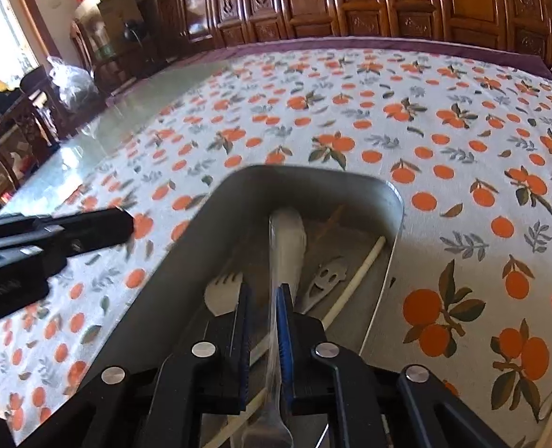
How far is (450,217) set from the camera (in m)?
0.195

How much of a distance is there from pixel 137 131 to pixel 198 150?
21.6 centimetres

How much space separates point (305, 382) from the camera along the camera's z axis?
2.76 inches

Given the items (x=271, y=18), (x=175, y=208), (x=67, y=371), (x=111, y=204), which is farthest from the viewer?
(x=271, y=18)

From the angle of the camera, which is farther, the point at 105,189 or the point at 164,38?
the point at 164,38

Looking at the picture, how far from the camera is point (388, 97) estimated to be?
0.339m

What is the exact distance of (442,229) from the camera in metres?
0.191

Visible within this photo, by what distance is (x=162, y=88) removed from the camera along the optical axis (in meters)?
0.659

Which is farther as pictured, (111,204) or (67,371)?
(111,204)

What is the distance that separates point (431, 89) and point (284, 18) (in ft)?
3.626

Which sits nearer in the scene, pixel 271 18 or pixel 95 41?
pixel 271 18

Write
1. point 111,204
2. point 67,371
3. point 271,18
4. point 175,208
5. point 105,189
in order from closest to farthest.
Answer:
point 67,371, point 175,208, point 111,204, point 105,189, point 271,18

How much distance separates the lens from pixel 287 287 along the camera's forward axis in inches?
4.66

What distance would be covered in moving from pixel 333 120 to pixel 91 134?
0.597m

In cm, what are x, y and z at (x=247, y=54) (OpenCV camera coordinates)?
(-11.7, -73.5, 110.6)

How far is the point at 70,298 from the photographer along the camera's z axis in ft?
0.769

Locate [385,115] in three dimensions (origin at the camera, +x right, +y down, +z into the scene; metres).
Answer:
(0.130, -0.127, 0.310)

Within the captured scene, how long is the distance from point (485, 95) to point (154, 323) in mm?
462

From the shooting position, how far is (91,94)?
4.555 feet

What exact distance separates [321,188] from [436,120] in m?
0.200

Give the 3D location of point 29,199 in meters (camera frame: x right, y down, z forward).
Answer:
(-0.529, -0.052, 0.461)

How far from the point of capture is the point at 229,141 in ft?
1.147

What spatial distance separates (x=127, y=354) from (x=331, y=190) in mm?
164
